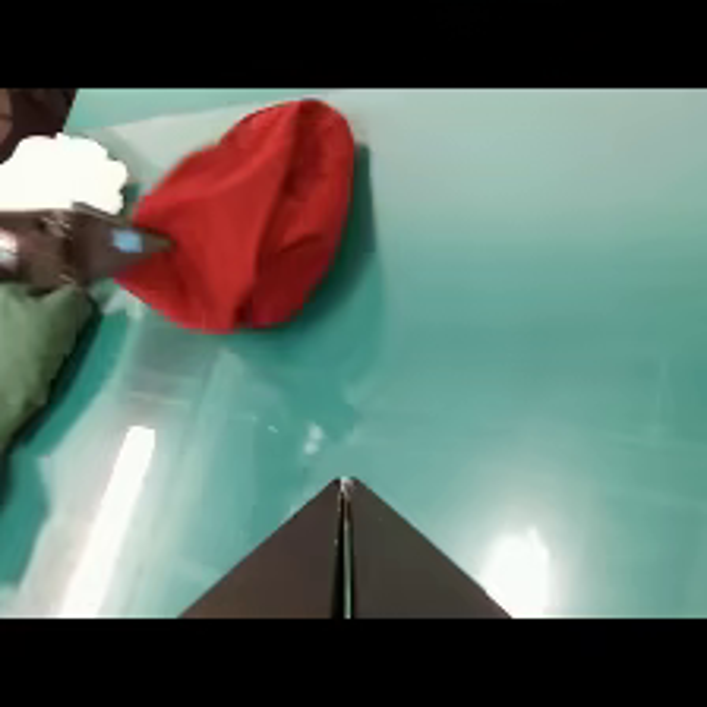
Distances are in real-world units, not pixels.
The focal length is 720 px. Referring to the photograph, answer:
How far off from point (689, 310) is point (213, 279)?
0.338 meters

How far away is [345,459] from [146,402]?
0.799 feet

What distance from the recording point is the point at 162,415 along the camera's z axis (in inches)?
27.37

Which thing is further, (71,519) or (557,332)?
(71,519)

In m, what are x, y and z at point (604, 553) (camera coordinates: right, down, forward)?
(0.181, 0.098, 0.440)

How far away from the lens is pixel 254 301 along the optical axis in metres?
0.575

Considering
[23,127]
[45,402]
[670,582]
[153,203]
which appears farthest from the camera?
[23,127]

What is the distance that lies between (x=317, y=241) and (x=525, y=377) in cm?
19.7

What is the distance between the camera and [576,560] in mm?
448

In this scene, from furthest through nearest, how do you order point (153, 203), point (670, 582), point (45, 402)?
point (45, 402) → point (153, 203) → point (670, 582)

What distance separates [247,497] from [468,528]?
7.71 inches

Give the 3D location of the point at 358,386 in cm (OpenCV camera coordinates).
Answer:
(4.1, -0.5, 58.1)

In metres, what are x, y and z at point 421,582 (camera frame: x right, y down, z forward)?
(0.018, 0.029, 0.112)

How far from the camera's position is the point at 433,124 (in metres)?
0.629

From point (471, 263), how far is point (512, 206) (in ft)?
0.174

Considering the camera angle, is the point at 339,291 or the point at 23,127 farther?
the point at 23,127

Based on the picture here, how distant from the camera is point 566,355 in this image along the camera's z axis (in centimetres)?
49.5

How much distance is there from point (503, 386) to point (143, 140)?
1.869 ft

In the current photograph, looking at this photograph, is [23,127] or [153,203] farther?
[23,127]

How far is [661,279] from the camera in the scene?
47.7 centimetres

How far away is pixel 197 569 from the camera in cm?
60.9

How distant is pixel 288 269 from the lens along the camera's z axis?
0.577 m

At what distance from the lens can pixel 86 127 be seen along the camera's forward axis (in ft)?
3.100
